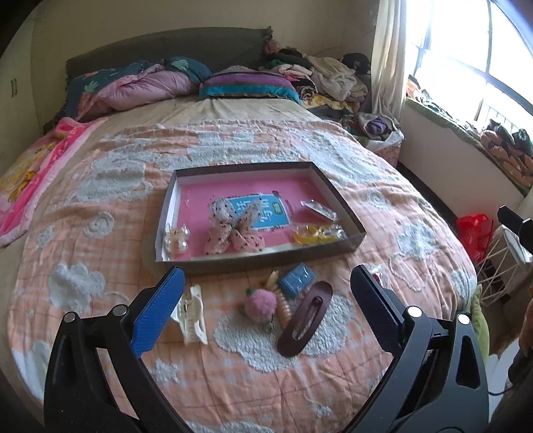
- Before I pick it up, is the flat blue square at <296, 280> wider than 2 cm?
- Yes
- In three-dimensional space, how far apart are the small shiny packet at <317, 210> and the bed at <99, 206>?
- Approximately 43.1 cm
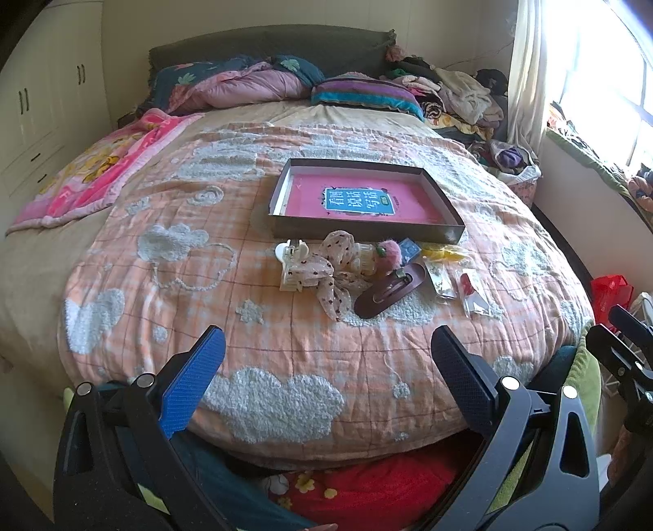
- Before I pick it up, is the dark brown hair clip at <388, 290> wider than 5 cm?
- No
- In three-dimensional space, how far apart are the pink pompom at <390, 251> and the dark brown hair clip at <388, 290>?
- Approximately 4.7 cm
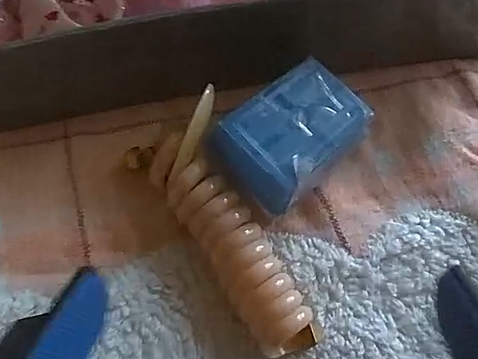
- Before I pick it up, is the small blue box at <291, 140> wider than 7.4 cm?
- No
- In three-dimensional space, how far apart are the shallow brown box at <146, 65> and the beige spiral hair stick at <238, 253>?
- Approximately 6.3 cm
